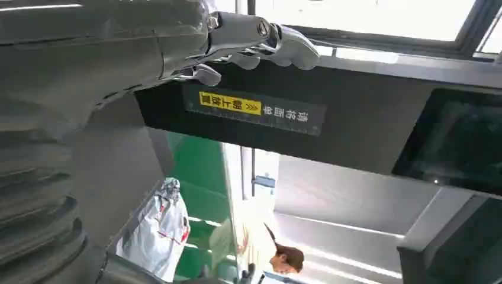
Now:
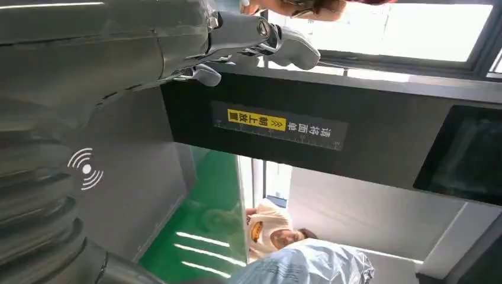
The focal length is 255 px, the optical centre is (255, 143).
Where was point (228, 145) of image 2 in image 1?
[199, 129]
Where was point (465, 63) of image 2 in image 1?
[453, 42]
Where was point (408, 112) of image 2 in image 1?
[389, 95]
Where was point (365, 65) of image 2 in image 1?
[355, 44]
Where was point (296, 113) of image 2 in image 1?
[272, 97]
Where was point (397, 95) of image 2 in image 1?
[377, 77]
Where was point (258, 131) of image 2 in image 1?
[232, 115]
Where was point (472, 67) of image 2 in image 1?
[460, 46]
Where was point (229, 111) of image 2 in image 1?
[201, 94]
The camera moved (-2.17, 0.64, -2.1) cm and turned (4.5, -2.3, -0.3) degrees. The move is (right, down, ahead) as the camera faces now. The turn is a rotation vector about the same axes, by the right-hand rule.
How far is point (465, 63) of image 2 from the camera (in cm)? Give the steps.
Same point in image 1: (453, 42)
Lens distortion: small
Without the rotation = (453, 42) rotated by (-4.5, 2.3, 0.3) degrees = (465, 63)
Shift in x = 465 − 465 = 0 px, too small to triangulate
Depth ≈ 204.4 cm
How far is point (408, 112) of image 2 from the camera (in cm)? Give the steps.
Same point in image 1: (389, 95)
Lens distortion: small
Without the rotation = (389, 95) rotated by (-4.5, 2.3, 0.3) degrees = (401, 115)
Shift in x = 401 − 408 = -7 px, too small to triangulate
Depth ≈ 29.9 cm
